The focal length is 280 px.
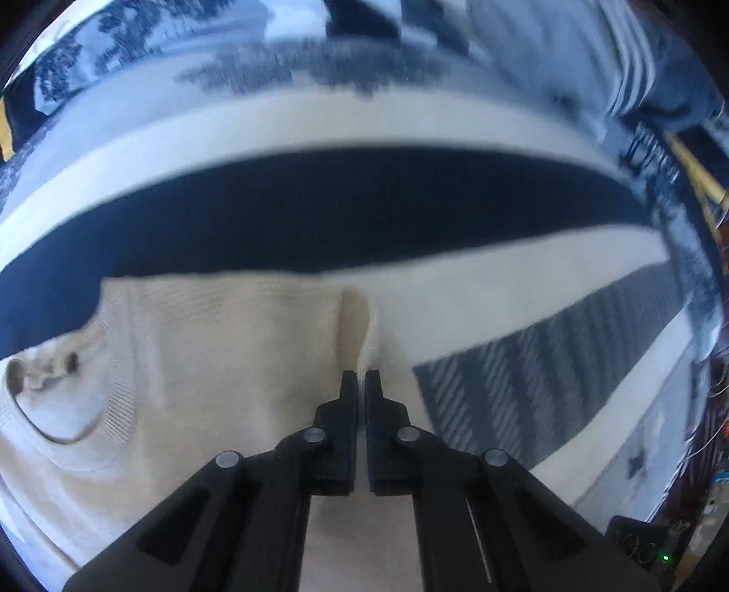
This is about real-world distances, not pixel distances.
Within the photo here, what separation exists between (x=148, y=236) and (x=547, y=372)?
0.960 ft

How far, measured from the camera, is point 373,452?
0.08m

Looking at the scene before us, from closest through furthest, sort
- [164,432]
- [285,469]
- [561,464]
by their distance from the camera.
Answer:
[285,469] < [164,432] < [561,464]

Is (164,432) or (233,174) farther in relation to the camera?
(233,174)

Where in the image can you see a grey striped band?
[547, 355]

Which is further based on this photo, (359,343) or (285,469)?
(359,343)

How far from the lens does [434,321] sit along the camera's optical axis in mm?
161

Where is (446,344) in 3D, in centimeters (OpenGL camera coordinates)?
(5.0, -2.2, -15.8)

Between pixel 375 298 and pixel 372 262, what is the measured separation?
0.073ft

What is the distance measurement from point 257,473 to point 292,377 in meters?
0.07

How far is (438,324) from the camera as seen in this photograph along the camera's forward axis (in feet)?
0.53

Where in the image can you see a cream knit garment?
[205, 364]

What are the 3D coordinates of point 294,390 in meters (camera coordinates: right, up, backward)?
(-0.033, -0.042, -0.131)

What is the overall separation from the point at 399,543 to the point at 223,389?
13.5 centimetres

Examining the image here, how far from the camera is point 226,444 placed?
0.12 metres

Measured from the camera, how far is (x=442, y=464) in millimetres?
67

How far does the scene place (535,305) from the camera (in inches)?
7.02

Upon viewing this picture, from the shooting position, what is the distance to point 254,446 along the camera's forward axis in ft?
0.39

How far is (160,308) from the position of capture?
12.6 cm
